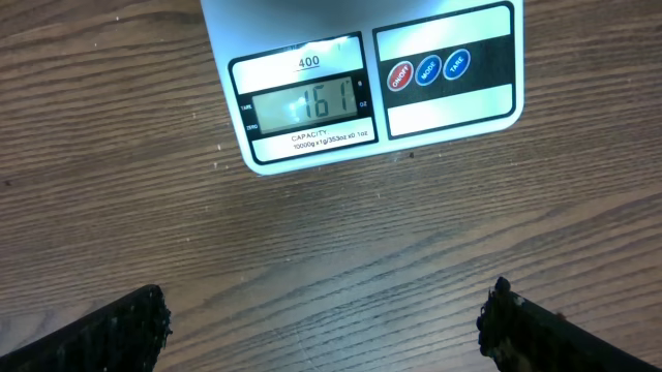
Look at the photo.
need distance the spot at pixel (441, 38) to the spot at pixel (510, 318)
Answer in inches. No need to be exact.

5 in

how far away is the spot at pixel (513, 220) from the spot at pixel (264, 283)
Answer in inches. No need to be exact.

6 in

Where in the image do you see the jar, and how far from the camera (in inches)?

I'd need a view that shows the jar, and this one doesn't.

